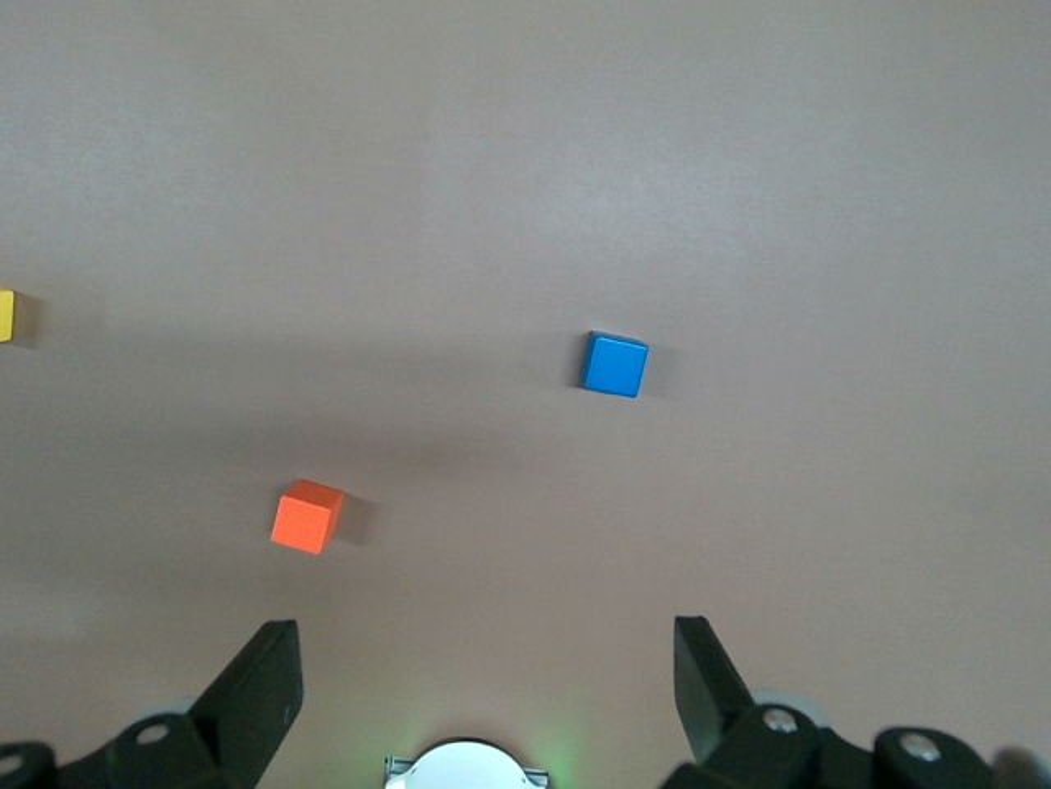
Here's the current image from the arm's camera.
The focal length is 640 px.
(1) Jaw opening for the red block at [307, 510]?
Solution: 57mm
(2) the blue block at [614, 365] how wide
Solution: 54mm
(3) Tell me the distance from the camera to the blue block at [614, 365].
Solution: 583mm
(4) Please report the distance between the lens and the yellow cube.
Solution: 601mm
